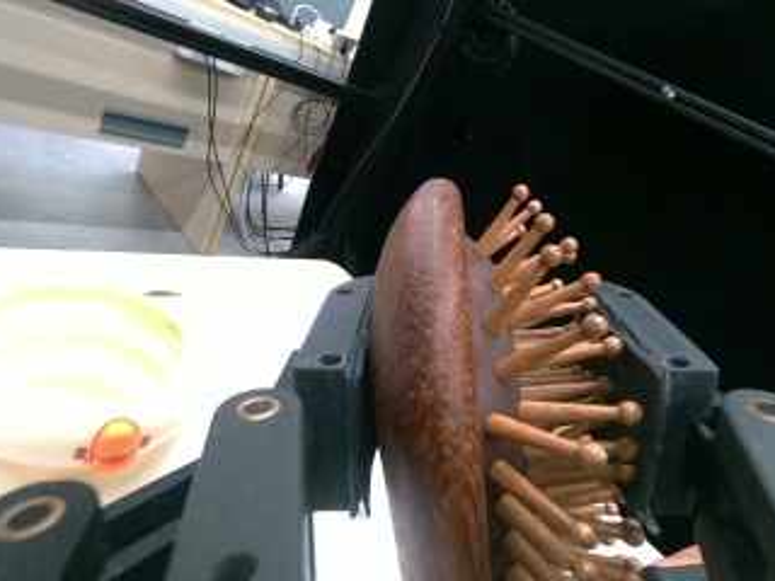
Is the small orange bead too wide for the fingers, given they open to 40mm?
Nope.
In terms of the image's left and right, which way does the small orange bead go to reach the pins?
right
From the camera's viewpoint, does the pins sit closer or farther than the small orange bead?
closer
